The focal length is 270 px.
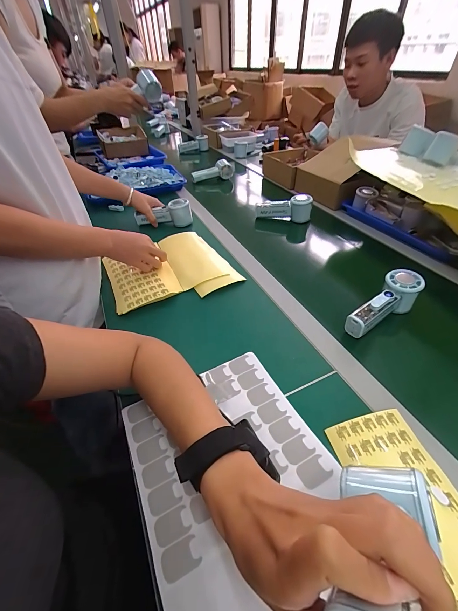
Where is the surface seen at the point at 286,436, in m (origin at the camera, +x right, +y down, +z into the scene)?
(0.067, 0.153, 0.320)

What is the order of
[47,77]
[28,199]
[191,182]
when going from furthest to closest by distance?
[191,182] → [47,77] → [28,199]

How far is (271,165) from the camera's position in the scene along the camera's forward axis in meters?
0.941

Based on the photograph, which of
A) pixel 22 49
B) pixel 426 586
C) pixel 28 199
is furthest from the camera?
pixel 22 49

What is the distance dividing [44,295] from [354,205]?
76.0cm

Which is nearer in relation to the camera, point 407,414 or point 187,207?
point 407,414

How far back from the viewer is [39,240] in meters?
0.395

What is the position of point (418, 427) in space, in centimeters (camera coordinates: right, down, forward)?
(23.2, 14.9, 33.5)

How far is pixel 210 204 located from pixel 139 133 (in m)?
0.483

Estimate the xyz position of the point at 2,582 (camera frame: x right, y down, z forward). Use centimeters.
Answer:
(-15.3, 18.7, 18.6)

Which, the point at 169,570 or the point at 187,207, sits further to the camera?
the point at 187,207

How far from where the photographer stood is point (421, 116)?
3.430ft

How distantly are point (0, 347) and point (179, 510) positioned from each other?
0.224 meters

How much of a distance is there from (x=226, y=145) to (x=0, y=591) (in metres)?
1.427

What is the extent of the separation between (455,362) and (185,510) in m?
0.603

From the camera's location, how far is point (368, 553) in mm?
130

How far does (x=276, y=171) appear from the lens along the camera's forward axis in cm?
92.4

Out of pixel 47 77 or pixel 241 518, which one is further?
pixel 47 77

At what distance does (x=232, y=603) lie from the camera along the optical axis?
0.730ft

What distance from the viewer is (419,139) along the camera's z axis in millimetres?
683

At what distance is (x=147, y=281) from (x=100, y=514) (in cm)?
40.0

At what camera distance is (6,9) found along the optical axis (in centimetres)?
58.6

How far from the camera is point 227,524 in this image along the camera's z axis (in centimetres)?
20.0
